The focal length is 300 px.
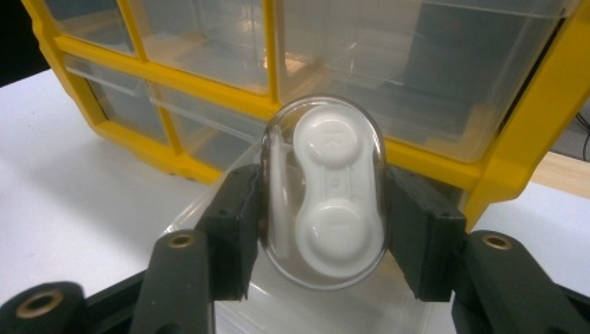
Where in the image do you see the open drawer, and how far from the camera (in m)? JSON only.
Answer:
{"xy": [306, 306], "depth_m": 0.218}

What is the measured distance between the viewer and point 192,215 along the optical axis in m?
0.27

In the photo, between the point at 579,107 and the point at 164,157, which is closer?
the point at 579,107

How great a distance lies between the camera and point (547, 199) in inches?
11.18

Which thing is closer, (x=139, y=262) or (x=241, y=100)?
(x=241, y=100)

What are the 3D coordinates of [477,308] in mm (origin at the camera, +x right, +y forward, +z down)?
(38, 62, 29)

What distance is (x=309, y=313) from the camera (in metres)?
0.21

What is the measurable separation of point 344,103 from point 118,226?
26.0 cm

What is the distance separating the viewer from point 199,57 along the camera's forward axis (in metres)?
0.20

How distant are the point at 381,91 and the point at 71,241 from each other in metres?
0.28

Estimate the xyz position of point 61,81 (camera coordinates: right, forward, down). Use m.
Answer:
(-0.239, 0.308, -0.088)

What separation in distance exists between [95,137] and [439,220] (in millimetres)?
404

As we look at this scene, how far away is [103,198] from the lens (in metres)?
0.29

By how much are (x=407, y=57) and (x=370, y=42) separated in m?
0.02

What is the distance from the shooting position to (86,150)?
0.34 metres

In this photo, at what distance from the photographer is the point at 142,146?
12.22 inches

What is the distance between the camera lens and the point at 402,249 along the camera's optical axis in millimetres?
82
